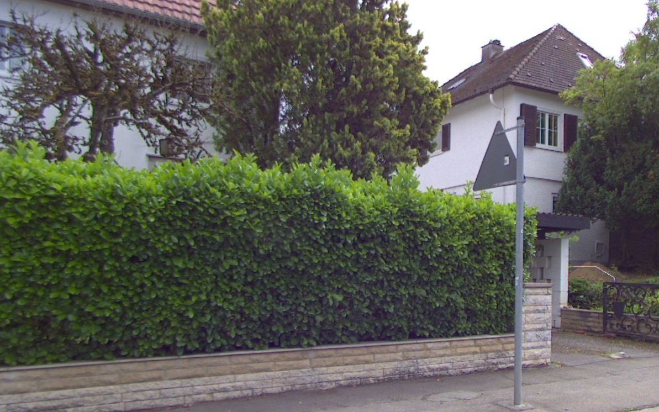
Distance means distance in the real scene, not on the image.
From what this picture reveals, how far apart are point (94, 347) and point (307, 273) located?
214cm

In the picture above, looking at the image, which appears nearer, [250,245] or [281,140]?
[250,245]

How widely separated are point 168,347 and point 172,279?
2.25 ft

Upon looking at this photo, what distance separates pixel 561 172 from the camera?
61.9 ft

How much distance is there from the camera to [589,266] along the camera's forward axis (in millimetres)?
15782

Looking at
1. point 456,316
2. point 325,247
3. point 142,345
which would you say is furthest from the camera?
point 456,316

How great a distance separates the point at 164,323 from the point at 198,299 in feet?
1.22

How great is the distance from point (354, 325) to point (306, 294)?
763 millimetres

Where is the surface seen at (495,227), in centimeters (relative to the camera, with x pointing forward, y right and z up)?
(685, 215, -27)

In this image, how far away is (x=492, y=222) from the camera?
6.89 m

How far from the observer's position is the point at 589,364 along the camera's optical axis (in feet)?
24.0

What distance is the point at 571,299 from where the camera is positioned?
12443 millimetres

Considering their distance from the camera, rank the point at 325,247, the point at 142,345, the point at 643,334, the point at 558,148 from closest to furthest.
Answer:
1. the point at 142,345
2. the point at 325,247
3. the point at 643,334
4. the point at 558,148

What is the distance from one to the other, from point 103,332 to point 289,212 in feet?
6.65

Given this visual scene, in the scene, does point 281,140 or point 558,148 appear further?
point 558,148

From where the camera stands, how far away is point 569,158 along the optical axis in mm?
16840

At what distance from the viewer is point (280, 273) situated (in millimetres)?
5785

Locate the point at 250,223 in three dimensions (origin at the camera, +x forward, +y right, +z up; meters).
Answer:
(5.54, -0.77, -0.17)

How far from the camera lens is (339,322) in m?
6.23

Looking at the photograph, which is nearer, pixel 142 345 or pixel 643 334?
pixel 142 345

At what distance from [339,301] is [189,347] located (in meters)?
1.66

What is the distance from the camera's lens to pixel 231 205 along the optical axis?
547 cm

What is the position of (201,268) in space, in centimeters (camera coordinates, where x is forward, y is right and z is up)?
(539, -122, -59)
